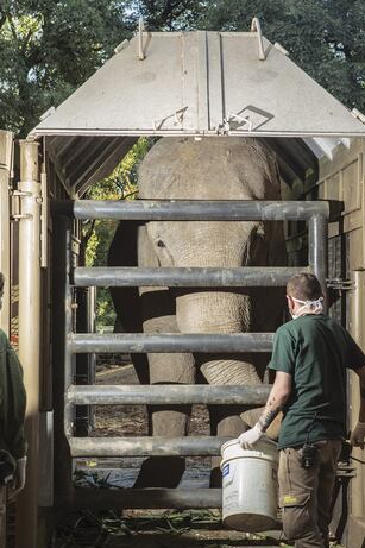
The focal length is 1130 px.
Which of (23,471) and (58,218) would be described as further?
(58,218)

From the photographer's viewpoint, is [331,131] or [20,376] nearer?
[20,376]

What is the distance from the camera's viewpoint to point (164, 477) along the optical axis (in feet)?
25.3

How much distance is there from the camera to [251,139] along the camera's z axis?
329 inches

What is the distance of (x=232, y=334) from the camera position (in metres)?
6.77

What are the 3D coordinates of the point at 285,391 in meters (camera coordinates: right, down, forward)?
(0.51, 0.58, 5.57)

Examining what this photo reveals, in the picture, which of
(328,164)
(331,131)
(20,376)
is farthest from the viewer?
(328,164)

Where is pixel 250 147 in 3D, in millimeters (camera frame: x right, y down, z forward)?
(492, -916, 8181)

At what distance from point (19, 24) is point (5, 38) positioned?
1533mm

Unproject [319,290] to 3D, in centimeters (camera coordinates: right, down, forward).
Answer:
(70, 8, 577)

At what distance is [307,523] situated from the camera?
218 inches

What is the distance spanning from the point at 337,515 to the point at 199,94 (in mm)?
2830

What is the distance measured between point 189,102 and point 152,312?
2010 mm

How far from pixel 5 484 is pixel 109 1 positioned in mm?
19556

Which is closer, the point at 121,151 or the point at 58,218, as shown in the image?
the point at 58,218

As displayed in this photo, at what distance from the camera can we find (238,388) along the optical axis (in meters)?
6.72

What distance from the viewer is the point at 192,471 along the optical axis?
10.1m

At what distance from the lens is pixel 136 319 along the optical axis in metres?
9.57

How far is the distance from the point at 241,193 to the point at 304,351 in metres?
2.32

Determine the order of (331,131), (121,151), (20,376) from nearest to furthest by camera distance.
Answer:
(20,376)
(331,131)
(121,151)

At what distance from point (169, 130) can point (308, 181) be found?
258 centimetres

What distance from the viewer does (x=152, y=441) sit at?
668cm

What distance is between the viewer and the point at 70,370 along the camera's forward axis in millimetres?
6883
